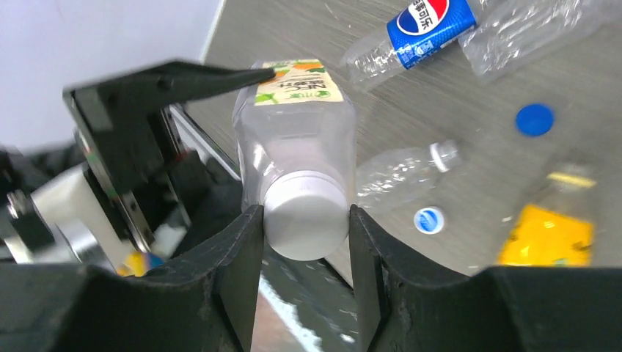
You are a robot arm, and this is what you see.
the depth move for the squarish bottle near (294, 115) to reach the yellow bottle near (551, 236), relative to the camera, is farther
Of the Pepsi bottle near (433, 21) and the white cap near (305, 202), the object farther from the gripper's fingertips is the Pepsi bottle.
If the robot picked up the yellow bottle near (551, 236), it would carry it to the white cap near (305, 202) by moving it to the left in the frame.
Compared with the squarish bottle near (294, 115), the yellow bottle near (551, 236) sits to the right in the photo.
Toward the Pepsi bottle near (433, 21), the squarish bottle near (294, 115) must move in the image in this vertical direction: up.
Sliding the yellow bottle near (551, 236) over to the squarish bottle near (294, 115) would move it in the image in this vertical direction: up.
